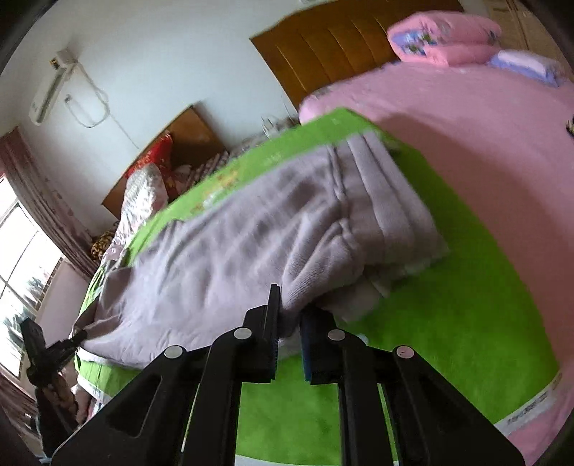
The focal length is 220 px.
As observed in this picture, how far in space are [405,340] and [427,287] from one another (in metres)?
0.042

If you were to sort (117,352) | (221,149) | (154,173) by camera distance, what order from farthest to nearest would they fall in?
(221,149), (154,173), (117,352)

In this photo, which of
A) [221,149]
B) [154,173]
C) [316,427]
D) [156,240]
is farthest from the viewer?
[221,149]

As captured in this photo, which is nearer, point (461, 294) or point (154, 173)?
point (461, 294)

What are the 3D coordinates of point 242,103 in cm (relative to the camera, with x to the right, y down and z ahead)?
(-32.2, -95.1, 135.0)

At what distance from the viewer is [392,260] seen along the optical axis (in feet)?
0.405

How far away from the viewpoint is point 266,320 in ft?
0.277

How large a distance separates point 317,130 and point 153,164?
1.349m

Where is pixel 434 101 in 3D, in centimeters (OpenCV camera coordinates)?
(41.7, -38.6, 43.9)

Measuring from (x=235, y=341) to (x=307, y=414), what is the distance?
0.102m

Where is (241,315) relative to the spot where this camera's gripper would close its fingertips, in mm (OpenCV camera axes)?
(-36, 23, 28)

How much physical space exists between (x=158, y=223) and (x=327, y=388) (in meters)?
0.627

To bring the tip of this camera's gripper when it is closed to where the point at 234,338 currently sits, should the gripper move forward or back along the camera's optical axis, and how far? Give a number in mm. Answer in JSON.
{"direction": "back", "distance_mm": 57}

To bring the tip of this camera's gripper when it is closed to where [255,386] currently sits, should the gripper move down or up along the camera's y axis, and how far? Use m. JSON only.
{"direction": "down", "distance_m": 0.084}

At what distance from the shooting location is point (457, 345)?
0.320 feet

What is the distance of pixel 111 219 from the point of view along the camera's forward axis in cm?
188.9

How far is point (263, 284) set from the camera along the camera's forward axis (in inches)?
6.52

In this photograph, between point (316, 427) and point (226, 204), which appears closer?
point (316, 427)

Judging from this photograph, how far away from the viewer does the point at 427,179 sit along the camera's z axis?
0.195 m

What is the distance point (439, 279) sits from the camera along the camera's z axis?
133 mm

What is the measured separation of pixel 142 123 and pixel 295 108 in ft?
4.052

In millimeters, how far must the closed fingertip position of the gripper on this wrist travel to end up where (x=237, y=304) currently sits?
60

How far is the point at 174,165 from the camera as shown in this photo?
1503 mm

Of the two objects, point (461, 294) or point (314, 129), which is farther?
point (314, 129)

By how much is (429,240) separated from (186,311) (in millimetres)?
221

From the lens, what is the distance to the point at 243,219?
0.241m

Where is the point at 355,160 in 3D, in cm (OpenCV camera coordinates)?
(6.4, -7.2, 19.4)
